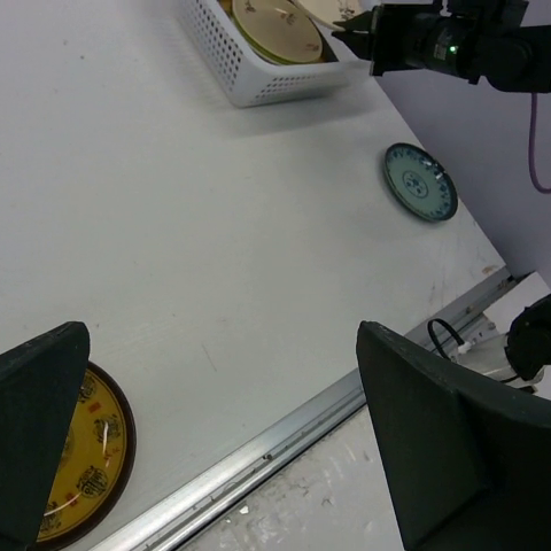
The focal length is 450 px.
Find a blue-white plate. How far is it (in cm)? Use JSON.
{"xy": [417, 178], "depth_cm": 73.0}
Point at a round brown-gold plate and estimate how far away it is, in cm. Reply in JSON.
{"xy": [95, 464], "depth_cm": 36.0}
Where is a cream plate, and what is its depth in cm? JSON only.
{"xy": [272, 23], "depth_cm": 66.0}
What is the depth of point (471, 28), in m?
0.450
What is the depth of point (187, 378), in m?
0.428
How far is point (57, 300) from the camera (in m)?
0.407
